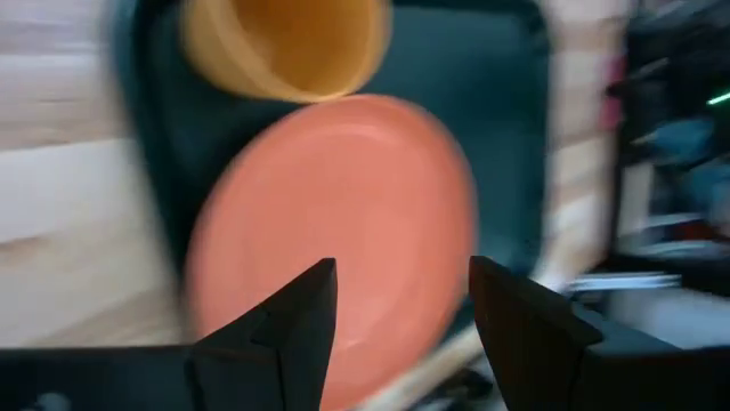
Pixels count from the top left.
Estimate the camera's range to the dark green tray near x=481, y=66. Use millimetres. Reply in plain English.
Roughly 397 millimetres.
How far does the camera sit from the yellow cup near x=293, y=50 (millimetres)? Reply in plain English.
Approximately 211 millimetres.
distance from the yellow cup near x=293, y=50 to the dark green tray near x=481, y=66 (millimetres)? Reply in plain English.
About 256 millimetres.
